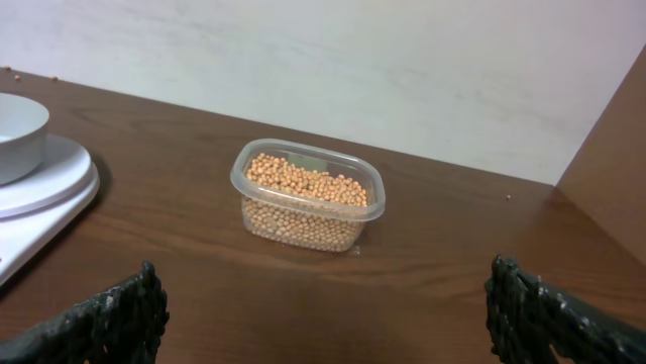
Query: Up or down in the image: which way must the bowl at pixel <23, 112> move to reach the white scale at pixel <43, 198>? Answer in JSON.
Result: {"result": "down"}
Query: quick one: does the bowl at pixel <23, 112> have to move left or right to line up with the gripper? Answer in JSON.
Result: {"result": "right"}
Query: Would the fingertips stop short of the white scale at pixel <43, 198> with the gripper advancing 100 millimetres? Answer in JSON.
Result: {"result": true}
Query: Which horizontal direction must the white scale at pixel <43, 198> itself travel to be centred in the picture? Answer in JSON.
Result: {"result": "right"}
